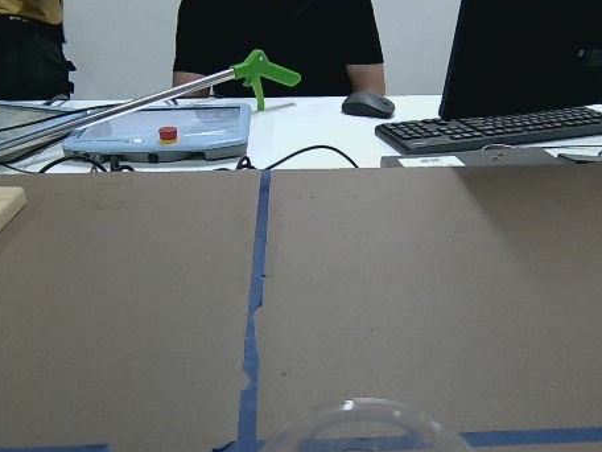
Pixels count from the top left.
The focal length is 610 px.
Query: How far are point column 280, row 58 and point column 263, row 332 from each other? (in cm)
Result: 114.5
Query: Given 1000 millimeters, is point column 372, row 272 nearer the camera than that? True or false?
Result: true
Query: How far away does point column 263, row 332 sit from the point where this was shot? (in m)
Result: 0.413
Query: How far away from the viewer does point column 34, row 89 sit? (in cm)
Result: 141.6
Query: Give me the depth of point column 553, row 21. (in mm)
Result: 704
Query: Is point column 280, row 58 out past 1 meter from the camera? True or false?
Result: true
